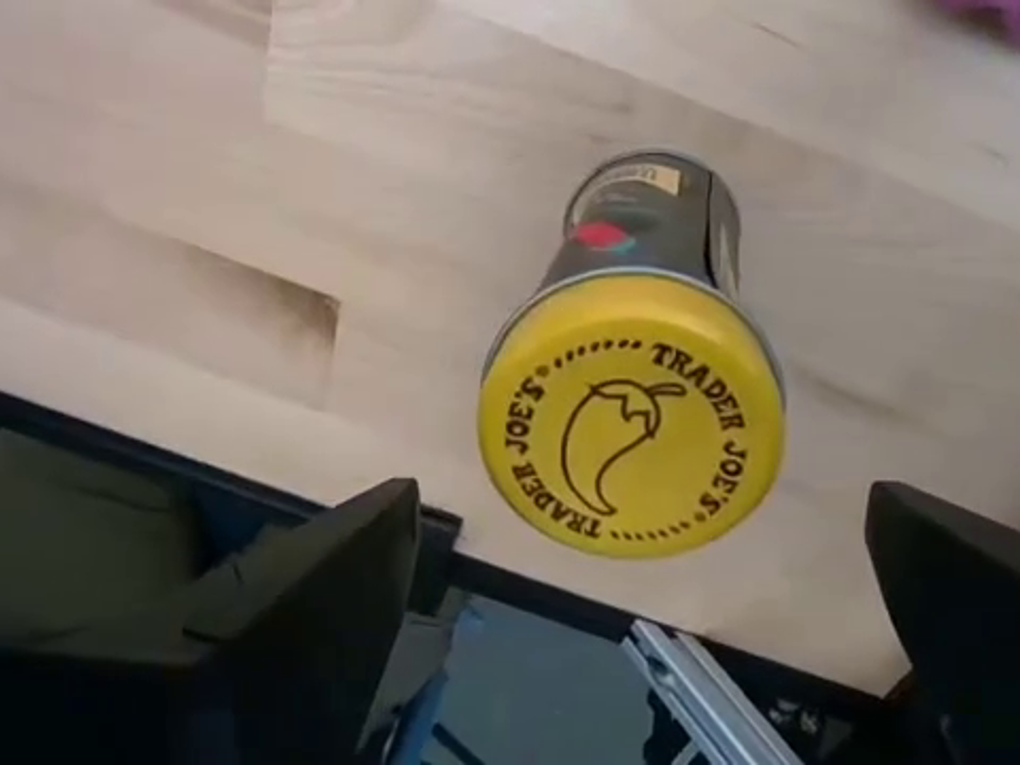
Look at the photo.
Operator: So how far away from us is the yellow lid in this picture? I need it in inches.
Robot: about 4.2 inches
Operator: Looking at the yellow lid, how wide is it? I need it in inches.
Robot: about 1.8 inches
